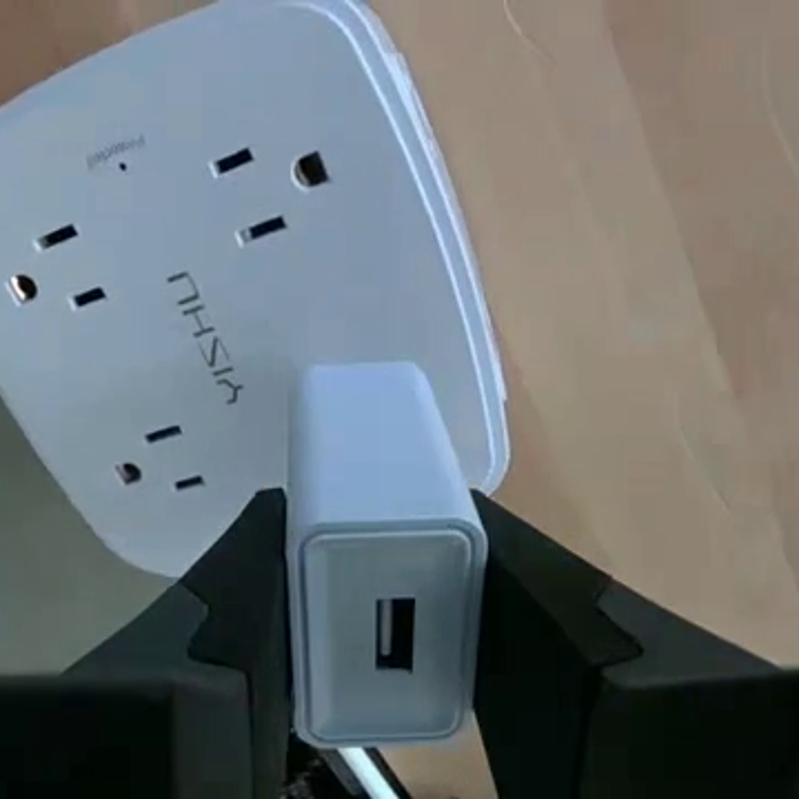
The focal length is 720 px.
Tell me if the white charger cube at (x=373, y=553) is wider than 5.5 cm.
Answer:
No.
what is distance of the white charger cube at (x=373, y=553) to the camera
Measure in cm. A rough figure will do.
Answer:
The camera is 8 cm from the white charger cube at (x=373, y=553).
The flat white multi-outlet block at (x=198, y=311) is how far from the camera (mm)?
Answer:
It's about 141 mm away.
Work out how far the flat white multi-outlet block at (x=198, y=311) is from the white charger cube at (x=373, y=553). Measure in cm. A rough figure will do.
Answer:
It's about 8 cm.
